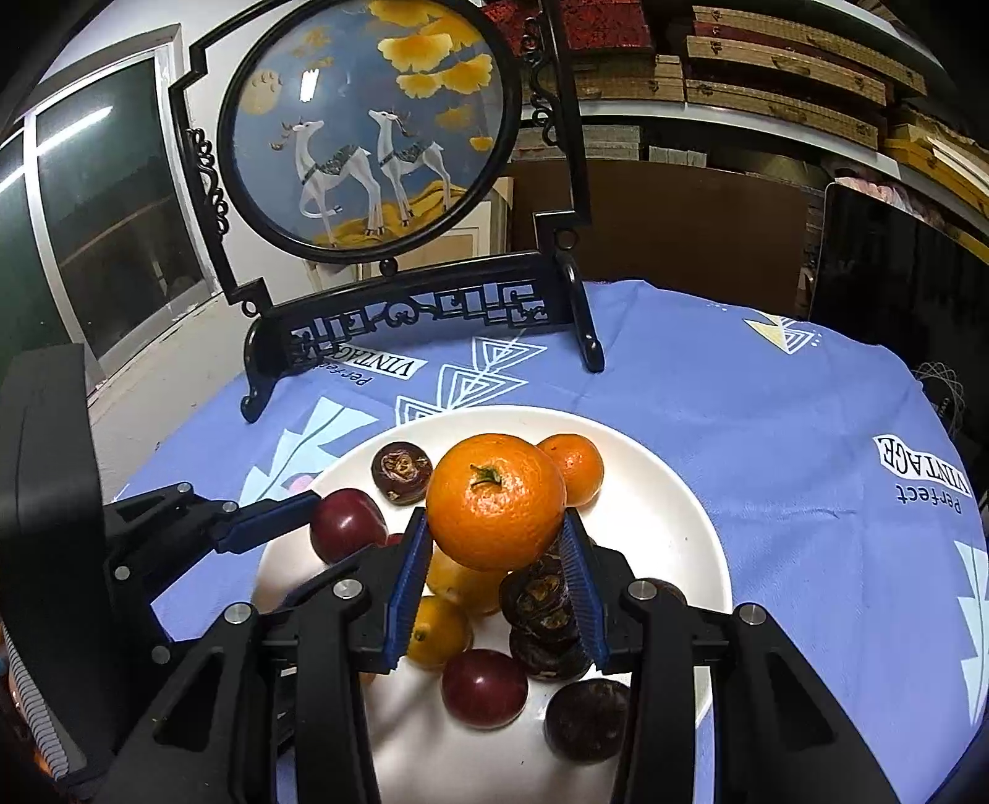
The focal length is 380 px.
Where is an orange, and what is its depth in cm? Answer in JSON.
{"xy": [496, 495], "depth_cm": 10.2}
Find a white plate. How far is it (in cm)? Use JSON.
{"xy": [647, 514], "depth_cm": 20.2}
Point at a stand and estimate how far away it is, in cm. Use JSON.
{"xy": [523, 289], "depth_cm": 37.2}
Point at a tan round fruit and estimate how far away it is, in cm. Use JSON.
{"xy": [441, 632], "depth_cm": 14.7}
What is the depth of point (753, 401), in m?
0.275
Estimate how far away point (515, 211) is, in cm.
100.2
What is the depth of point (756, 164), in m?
0.628
